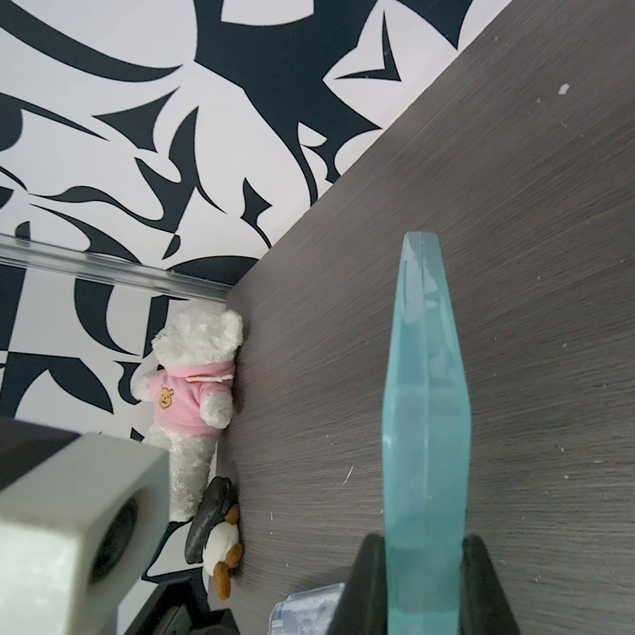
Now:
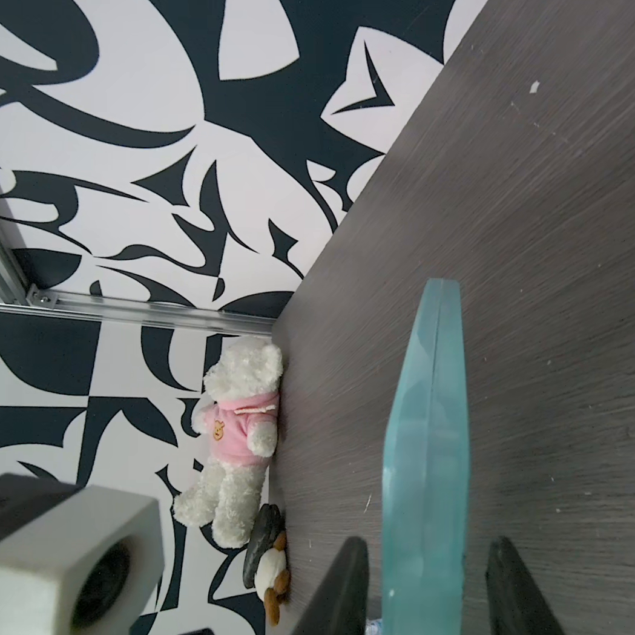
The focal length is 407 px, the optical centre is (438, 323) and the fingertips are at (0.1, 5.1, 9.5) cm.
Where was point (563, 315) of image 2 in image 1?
[583, 303]
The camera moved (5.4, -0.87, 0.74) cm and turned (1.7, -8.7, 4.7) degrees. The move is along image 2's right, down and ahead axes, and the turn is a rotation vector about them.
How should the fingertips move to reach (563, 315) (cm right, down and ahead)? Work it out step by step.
Match in image 1: (583, 303)
Lens distortion: small
With the camera's turn undone = (583, 303) rotated by (-1.7, 8.7, -4.7) degrees = (655, 299)
Parallax in x = 655 - 563 = 92 px
Pixels from centre = 655 - 438 = 217 px
Depth = (focal length * move right - pixels from centre * move ahead) / parallax = (407 * 5.4 - 217 * 0.74) / 92 = (2197.8 - 160.58) / 92 = 2037.22 / 92 = 22.1 cm
Right of the camera = (x - centre x) * depth / focal length = (563 - 438) * 22.1 / 407 = 6.8 cm
Down from the camera = (y - centre y) * depth / focal length = (315 - 323) * 22.1 / 407 = -0.4 cm
Offset = (right, down, depth) - fingertips = (6.8, -0.4, 22.1) - (0.1, 5.1, 9.5) = (6.7, -5.5, 12.6) cm
Is that point where the fingertips would close? no
